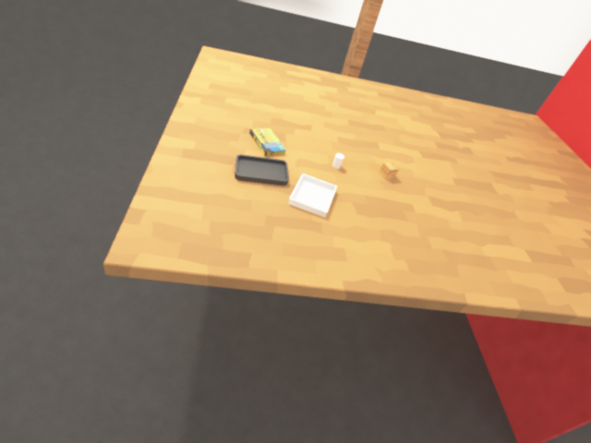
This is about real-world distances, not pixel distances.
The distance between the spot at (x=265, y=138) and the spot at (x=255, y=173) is 5.1 in.
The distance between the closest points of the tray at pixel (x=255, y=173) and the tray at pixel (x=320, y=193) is 0.8 in.
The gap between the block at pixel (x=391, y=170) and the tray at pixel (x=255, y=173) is 9.2 in.
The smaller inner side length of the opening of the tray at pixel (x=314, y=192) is 2.9 in.
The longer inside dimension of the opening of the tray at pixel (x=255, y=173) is 4.1 in.
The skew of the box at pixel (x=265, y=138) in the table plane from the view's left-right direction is 64°.
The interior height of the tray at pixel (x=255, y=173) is 0.3 in.
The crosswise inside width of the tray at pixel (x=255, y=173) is 2.7 in.
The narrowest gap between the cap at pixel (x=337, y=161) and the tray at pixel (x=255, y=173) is 4.6 in.
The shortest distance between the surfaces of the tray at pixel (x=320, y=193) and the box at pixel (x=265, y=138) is 3.6 in.
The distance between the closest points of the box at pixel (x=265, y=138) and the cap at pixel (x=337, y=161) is 4.5 in.
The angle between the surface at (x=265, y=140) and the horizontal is 1°.
